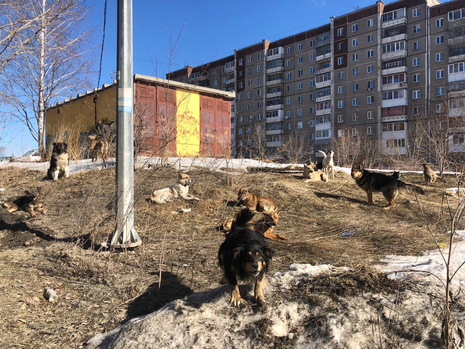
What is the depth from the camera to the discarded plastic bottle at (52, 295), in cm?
352.3
